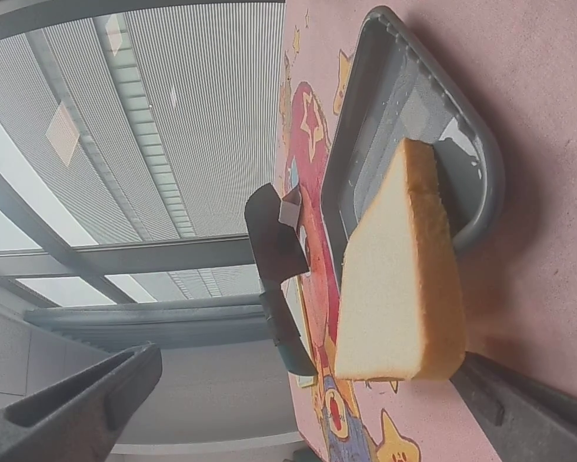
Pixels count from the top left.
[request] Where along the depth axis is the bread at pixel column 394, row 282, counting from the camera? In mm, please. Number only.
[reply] 93
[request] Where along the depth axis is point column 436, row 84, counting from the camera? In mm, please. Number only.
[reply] 77
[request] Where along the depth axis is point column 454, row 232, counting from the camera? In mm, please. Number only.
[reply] 88
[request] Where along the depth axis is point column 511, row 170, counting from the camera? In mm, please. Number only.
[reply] 70
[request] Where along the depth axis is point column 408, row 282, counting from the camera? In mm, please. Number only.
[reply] 81
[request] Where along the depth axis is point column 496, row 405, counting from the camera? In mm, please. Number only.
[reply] 66
